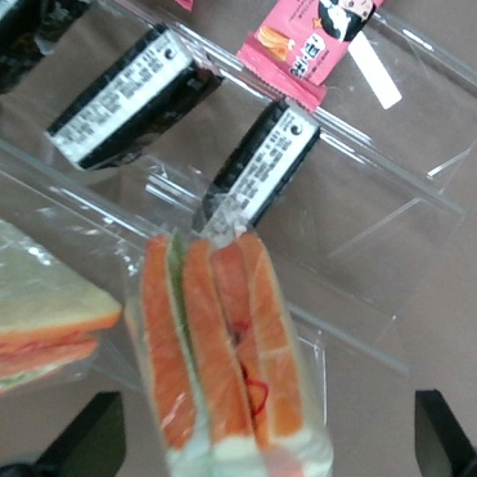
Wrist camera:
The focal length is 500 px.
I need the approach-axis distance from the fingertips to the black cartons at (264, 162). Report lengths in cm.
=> Approx. 8.0 centimetres.
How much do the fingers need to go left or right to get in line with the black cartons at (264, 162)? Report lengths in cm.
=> 0.9 centimetres left.
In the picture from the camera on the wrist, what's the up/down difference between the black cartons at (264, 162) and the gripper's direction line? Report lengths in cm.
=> 7.2 centimetres up.
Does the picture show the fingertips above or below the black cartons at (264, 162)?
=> Below.
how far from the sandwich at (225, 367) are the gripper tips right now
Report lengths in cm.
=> Approx. 1.8 centimetres.
